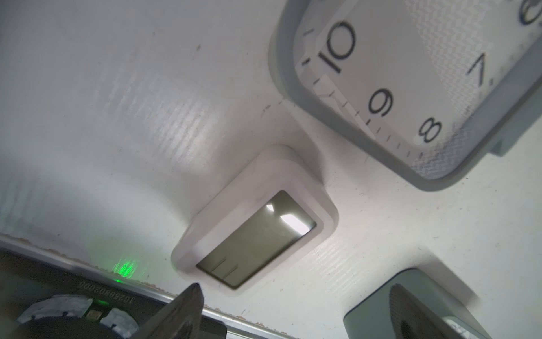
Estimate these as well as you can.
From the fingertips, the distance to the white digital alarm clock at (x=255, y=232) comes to 3 centimetres.
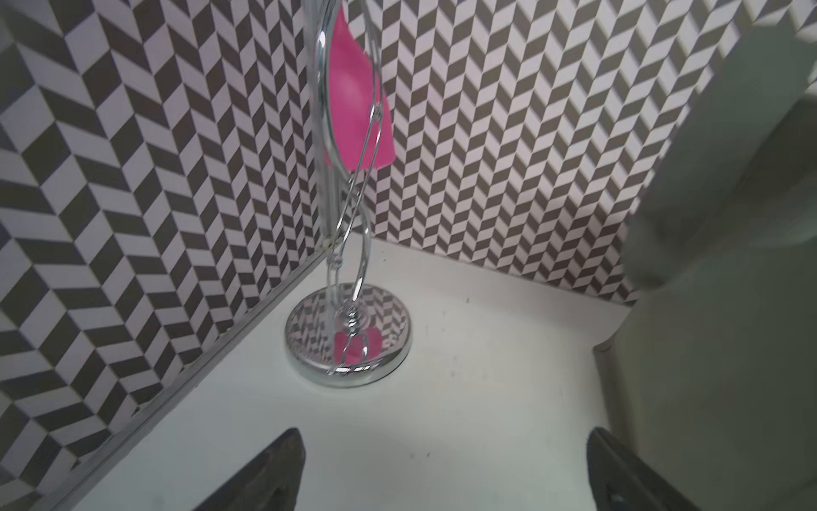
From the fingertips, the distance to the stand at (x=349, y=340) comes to 27 centimetres.
